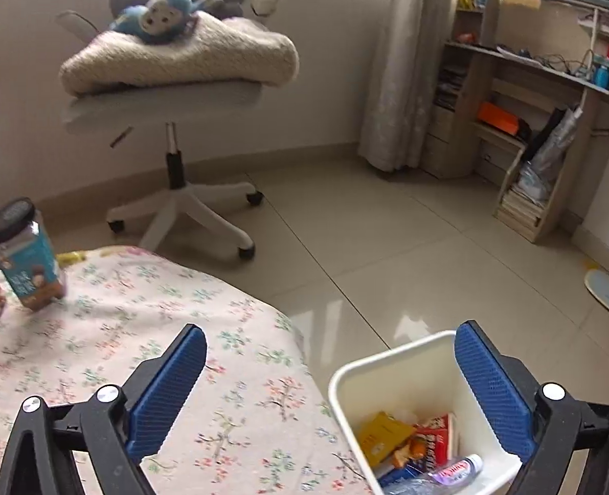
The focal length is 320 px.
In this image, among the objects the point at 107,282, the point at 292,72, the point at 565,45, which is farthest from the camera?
the point at 565,45

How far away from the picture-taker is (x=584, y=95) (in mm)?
674

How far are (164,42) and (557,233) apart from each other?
66.30 inches

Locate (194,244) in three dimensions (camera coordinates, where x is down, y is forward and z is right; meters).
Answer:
(-0.009, 0.959, -0.349)

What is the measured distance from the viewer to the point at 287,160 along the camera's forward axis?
4.787 ft

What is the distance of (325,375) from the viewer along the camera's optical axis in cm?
62.9

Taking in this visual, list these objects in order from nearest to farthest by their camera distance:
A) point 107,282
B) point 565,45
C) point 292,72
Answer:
point 107,282 < point 292,72 < point 565,45

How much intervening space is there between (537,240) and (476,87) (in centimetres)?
79.1

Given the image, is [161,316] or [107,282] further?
[107,282]

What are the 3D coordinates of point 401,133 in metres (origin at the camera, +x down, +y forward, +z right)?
(-0.516, 1.309, 0.432)

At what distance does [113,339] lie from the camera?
0.362 m

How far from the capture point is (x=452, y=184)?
4.779 ft

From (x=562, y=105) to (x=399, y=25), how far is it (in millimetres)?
829

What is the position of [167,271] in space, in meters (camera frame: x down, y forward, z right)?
(0.041, 0.506, -0.236)

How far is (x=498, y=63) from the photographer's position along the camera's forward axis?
46.73 inches

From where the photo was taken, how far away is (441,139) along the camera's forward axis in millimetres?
1384

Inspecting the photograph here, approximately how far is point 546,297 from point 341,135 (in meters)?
1.198

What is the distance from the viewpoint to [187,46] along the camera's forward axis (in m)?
0.521

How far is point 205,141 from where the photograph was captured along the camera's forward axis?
1253mm

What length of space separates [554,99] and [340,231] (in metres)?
1.198

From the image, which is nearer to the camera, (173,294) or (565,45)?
(173,294)

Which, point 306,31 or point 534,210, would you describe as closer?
point 534,210

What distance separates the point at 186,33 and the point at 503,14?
1.649 m
